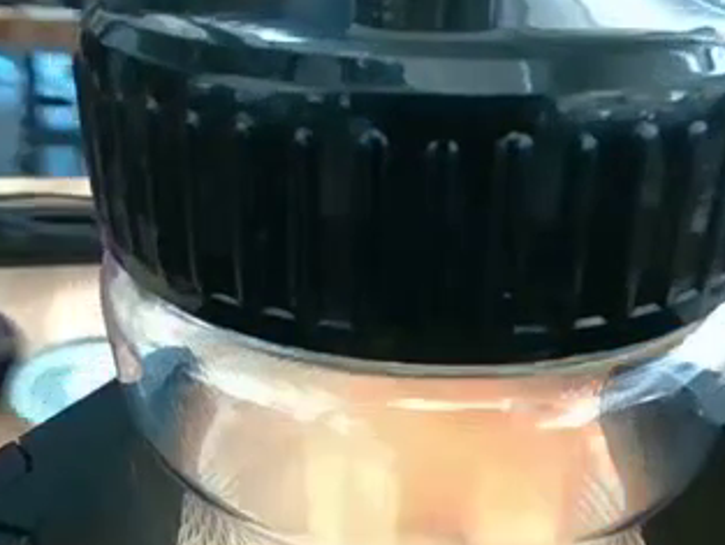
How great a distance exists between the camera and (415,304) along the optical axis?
0.059m

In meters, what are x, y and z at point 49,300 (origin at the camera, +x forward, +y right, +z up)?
(0.535, -0.224, -0.020)

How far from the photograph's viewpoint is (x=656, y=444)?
72 mm

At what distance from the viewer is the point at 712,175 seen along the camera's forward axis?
0.195 ft

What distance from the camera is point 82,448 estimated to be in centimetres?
7.2

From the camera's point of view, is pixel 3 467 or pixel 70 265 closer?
pixel 3 467

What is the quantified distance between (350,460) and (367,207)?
2.4 centimetres

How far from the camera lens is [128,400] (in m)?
0.080

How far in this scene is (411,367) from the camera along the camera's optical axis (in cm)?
6.2

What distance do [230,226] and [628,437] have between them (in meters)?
0.041

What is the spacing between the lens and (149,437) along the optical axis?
3.04 inches

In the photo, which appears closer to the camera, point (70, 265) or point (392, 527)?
point (392, 527)

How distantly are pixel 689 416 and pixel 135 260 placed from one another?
54 mm

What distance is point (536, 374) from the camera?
63 mm

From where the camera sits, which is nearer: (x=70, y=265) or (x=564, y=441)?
(x=564, y=441)

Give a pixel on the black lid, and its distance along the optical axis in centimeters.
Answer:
(425,226), 5.6 centimeters

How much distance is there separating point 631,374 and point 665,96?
0.025m

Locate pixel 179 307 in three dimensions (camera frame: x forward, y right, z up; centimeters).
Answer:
(6.7, -1.6, -0.3)
